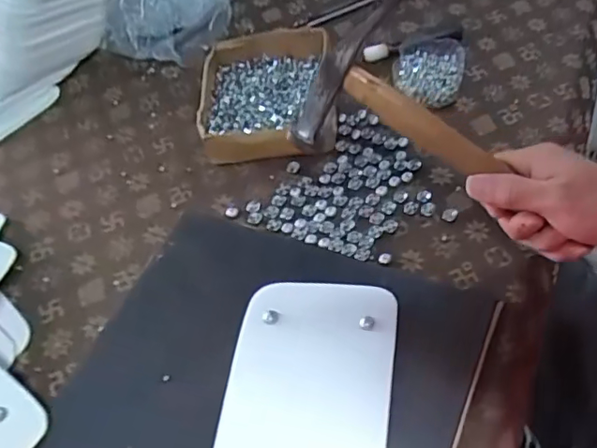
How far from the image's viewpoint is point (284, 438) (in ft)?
1.386

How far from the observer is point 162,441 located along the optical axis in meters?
0.424

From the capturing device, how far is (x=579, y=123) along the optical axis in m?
0.524

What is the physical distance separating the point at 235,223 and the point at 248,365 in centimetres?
13.7

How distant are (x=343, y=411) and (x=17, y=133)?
1.475ft

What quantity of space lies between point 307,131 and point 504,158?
14.5 cm

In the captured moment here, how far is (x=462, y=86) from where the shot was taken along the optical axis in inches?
21.87

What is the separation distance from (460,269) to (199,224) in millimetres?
237

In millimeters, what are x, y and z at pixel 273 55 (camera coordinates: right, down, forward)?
(-23, -179, 613)

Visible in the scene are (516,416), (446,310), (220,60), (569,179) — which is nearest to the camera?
(569,179)

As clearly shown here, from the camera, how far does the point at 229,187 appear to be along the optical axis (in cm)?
55.1

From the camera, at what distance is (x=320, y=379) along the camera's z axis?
1.410ft

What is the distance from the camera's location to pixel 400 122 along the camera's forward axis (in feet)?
1.289

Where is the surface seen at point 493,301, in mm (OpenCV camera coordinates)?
(155, 62, 426)

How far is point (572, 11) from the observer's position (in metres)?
0.591

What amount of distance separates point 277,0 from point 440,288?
42.3 cm

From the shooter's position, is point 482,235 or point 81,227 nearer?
point 482,235

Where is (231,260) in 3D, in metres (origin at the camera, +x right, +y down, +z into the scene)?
(-0.054, 0.031, 0.499)

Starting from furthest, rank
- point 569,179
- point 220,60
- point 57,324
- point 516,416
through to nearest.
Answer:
point 220,60, point 57,324, point 516,416, point 569,179

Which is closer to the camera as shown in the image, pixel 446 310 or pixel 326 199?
pixel 446 310

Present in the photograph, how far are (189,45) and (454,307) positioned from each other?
1.394 feet

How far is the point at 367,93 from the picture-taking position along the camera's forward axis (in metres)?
0.388

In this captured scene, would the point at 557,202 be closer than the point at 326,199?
Yes
